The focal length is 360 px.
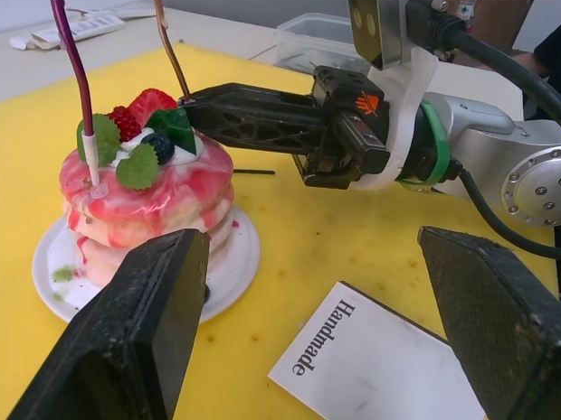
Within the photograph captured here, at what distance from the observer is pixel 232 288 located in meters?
0.19

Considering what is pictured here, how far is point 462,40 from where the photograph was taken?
0.401 feet

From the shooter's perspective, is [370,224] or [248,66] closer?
[370,224]

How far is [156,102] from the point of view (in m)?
0.17

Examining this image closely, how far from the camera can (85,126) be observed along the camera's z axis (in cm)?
13.5

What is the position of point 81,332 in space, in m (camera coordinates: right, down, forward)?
(-0.032, 0.020, 0.057)

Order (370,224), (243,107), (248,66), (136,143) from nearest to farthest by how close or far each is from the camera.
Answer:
(136,143), (243,107), (370,224), (248,66)

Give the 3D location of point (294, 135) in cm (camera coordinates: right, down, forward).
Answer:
(0.7, -3.8, 18.2)

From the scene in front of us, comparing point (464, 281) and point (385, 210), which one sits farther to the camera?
point (385, 210)

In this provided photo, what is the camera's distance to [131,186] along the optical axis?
14.6 centimetres

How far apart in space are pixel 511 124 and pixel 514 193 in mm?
42

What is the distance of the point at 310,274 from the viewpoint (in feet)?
0.70

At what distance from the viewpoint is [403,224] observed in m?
0.25

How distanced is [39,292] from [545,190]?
0.28 meters

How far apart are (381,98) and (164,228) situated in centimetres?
12.1

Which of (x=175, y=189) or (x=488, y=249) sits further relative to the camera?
(x=175, y=189)

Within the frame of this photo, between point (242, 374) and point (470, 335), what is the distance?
0.388 ft

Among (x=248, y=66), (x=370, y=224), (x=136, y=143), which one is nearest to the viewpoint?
(x=136, y=143)

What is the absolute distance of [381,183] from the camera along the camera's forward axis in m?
0.20

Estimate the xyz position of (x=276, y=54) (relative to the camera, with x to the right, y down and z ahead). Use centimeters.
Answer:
(-0.6, -21.1, 48.2)

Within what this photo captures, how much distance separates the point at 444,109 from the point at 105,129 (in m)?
0.17

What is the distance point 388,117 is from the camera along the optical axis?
0.18m

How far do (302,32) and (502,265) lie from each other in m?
0.56
